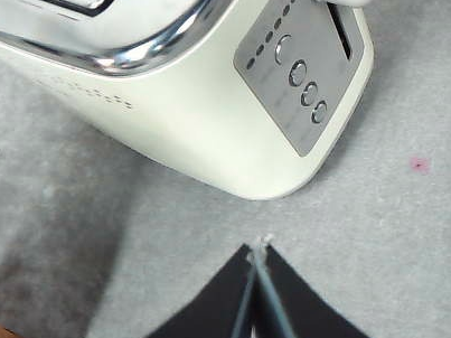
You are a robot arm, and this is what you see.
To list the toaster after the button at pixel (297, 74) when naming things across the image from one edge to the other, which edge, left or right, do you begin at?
right
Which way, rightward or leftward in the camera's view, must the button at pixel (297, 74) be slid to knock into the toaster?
leftward
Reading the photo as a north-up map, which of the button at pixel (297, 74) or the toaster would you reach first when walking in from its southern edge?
the button
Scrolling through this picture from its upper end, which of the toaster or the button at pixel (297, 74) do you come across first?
the toaster
